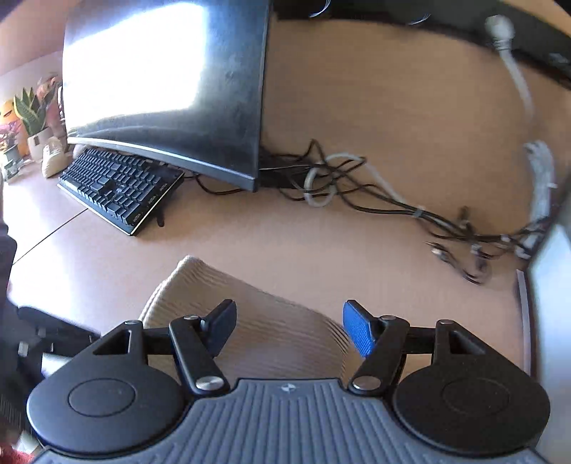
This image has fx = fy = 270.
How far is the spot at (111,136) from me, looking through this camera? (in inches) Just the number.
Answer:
16.1
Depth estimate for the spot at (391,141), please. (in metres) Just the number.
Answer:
0.366
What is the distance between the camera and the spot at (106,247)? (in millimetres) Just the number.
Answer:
328
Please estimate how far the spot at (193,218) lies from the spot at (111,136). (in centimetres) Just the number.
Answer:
27.2
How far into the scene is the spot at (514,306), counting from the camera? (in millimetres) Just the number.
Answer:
256
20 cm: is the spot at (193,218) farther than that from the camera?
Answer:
yes
